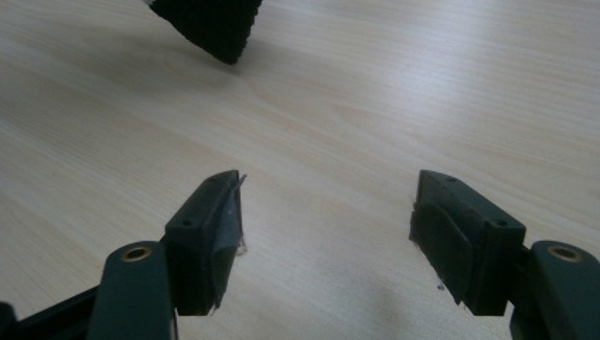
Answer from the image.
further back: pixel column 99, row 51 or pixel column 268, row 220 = pixel column 99, row 51
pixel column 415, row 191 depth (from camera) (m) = 0.159
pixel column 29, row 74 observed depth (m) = 0.250
